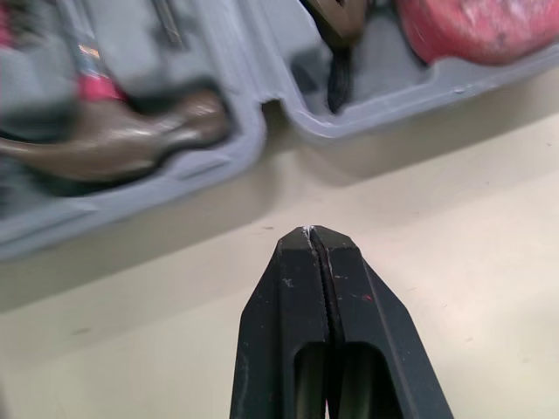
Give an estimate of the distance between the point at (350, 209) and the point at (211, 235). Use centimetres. 4.8
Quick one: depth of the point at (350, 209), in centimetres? 11.7
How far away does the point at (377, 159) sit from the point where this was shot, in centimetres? 11.8
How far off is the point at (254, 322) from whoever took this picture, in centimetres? 6.2
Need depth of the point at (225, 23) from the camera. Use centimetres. 11.1
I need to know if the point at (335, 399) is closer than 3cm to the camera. no
